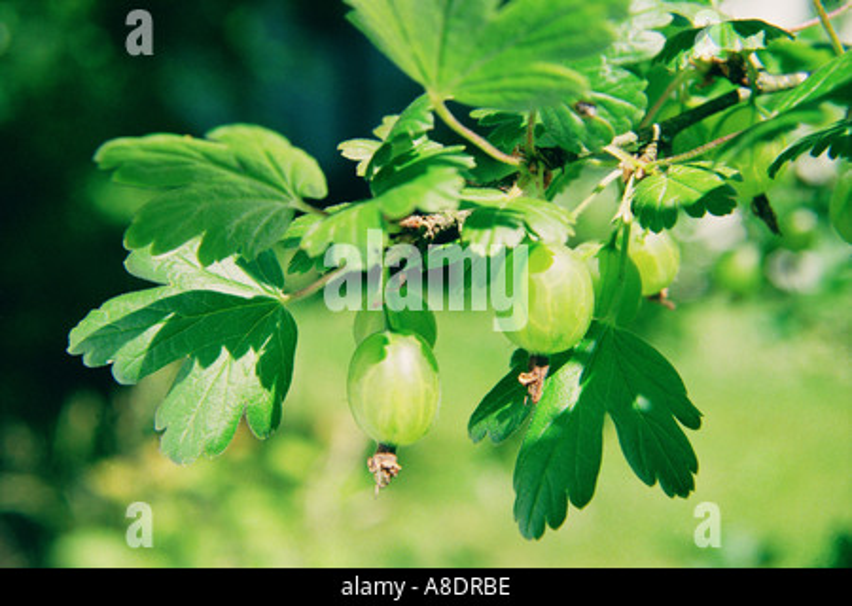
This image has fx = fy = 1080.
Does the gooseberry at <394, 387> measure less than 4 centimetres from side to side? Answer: Yes.
